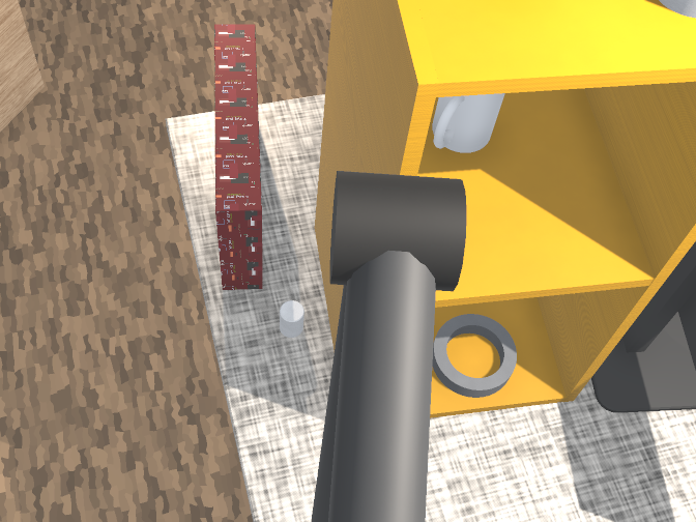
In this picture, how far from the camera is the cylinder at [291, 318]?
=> 115.3 cm
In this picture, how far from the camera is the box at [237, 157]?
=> 109.9 cm
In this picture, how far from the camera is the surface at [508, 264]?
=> 89.1 cm
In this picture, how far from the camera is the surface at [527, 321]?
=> 121.5 cm
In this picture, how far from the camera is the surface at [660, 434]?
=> 115.9 cm
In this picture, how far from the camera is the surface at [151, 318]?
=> 200.0 cm
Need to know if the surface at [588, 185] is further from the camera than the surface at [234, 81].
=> no
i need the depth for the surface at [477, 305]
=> 122.3 cm
